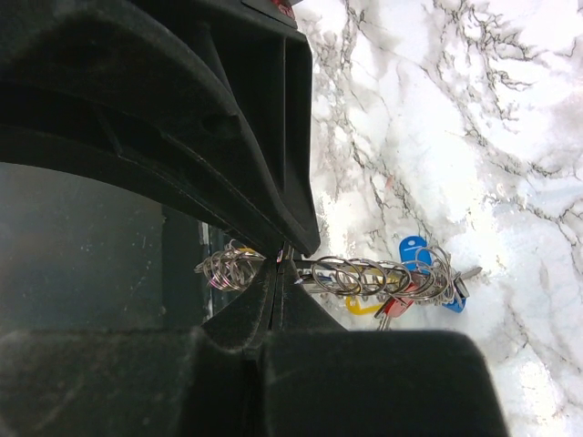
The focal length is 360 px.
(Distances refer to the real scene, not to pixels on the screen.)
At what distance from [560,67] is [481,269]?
175 mm

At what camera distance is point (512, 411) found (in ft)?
0.794

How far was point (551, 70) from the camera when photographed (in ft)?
0.938

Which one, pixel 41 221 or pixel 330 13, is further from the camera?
pixel 41 221

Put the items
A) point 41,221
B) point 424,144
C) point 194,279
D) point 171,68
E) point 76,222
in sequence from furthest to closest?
point 41,221
point 76,222
point 194,279
point 424,144
point 171,68

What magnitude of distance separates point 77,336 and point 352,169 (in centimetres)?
31.4

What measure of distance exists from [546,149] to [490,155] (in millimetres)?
38

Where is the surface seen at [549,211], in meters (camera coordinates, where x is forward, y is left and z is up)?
(0.262, -0.190, 0.007)

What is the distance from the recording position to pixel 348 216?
324 mm

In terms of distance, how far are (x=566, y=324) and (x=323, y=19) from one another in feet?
1.190

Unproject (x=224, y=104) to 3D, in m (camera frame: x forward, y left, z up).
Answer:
(0.075, 0.015, 0.024)

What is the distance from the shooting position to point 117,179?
0.097m

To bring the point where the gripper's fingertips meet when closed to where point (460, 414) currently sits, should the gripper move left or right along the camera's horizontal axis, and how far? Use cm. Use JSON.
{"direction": "right", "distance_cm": 2.0}

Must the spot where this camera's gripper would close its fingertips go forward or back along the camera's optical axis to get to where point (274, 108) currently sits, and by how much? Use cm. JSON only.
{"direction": "back", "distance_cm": 3.5}

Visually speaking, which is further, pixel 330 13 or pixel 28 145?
pixel 330 13

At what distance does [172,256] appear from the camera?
0.389 meters

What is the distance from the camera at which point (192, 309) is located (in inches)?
14.23

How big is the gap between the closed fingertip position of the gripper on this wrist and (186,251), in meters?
0.258

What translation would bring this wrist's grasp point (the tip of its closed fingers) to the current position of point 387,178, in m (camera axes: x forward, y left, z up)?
(0.169, -0.089, 0.057)

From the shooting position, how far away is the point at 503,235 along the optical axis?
0.271 m

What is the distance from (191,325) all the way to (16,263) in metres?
0.324

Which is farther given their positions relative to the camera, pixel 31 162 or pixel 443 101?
pixel 443 101

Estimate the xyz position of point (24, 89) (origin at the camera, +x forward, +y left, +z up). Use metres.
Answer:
(0.068, 0.052, 0.025)

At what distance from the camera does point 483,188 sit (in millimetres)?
285

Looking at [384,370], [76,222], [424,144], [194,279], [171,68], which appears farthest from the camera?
[76,222]

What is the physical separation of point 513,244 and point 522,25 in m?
0.192

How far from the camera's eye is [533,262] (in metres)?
0.259
